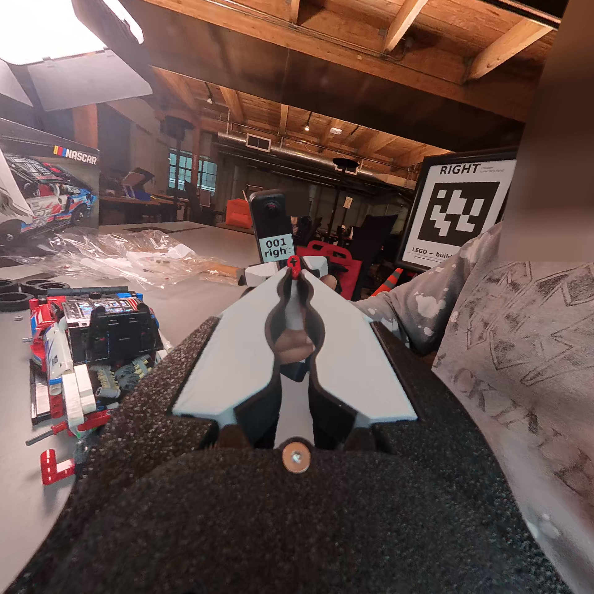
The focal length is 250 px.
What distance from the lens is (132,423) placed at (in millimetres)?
61

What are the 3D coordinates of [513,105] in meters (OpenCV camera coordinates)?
(2.996, -2.649, 3.445)

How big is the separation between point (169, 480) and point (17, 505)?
0.689 ft

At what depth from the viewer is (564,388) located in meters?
0.18

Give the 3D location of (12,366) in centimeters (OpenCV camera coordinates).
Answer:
(-29.7, 7.2, 26.0)

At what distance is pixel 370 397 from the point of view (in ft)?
0.22

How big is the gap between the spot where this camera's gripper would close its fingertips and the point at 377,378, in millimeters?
91

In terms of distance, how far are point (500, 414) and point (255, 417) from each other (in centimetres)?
25.2

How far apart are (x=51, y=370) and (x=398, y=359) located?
28.4cm

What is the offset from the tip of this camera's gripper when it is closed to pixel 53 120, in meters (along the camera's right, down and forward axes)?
(-0.524, -0.365, 0.383)

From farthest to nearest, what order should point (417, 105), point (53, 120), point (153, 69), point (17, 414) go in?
point (153, 69)
point (417, 105)
point (53, 120)
point (17, 414)

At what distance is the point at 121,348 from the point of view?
236 mm

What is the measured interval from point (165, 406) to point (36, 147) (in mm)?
695

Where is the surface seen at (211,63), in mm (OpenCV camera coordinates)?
(-1225, -3336, 3557)

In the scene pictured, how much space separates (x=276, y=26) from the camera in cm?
305.9

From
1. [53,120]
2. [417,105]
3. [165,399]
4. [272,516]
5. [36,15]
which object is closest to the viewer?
[272,516]

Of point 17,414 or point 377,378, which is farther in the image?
point 17,414

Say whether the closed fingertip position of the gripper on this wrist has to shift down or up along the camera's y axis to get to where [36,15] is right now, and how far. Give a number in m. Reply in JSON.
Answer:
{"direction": "up", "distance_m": 0.424}

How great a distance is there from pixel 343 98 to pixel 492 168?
4.20 m

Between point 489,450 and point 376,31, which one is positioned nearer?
point 489,450

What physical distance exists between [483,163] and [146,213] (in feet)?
13.95

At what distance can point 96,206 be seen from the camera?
630mm

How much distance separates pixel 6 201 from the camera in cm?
32.2

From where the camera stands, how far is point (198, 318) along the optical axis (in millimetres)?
455

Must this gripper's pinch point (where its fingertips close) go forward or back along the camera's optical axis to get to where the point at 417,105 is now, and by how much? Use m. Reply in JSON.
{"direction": "forward", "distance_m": 3.508}

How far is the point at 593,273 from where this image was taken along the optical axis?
0.649ft

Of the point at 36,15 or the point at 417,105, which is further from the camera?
the point at 417,105
